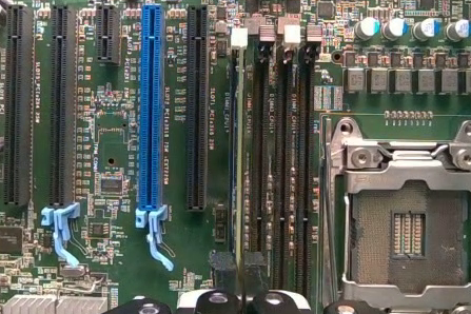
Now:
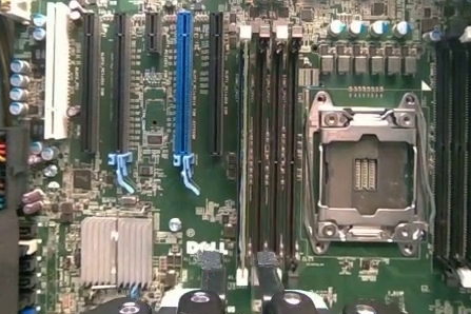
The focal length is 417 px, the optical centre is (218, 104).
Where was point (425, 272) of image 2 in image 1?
out of view
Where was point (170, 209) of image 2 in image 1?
[132, 282]
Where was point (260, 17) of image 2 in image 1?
[260, 12]
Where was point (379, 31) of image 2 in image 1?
[430, 32]
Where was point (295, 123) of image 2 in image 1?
[309, 163]
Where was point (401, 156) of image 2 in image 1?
[459, 210]
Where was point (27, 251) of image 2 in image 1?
out of view
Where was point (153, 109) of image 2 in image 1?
[108, 142]
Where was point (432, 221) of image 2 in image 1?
out of view
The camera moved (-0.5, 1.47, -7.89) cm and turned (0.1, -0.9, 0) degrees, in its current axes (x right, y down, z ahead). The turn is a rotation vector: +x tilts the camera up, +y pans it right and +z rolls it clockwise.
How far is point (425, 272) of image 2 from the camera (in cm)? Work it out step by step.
Match in image 1: out of view, so can't triangulate
Estimated depth ≈ 26.3 cm
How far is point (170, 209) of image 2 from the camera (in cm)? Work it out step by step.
Match in image 1: (132, 282)
Lens distortion: small
With the camera's turn undone = (132, 282) rotated by (-0.1, 0.9, 0) degrees = (139, 282)
Disparity in y = 282 − 209 = 73 px
Pixels from centre = 282 − 104 = 178 px
Depth = (focal length × move down − pixels from centre × move ahead) ÷ disparity = (417 × 1.47 − 178 × (-7.89)) ÷ 73 = (612.99 − (-1404.42)) ÷ 73 = 2017.41 ÷ 73 = 27.6 cm
